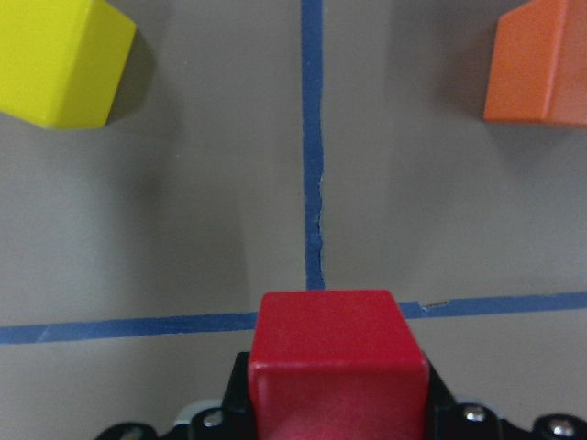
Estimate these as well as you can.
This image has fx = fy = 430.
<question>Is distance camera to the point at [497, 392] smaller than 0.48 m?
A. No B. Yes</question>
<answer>B</answer>
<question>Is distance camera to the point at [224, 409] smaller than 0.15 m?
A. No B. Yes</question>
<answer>B</answer>
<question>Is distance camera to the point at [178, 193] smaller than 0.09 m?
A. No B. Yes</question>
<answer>A</answer>
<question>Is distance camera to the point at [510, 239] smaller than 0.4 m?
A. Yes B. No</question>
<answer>A</answer>
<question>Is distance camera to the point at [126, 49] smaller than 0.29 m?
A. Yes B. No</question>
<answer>A</answer>
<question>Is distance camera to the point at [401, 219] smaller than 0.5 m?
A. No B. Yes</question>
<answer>B</answer>
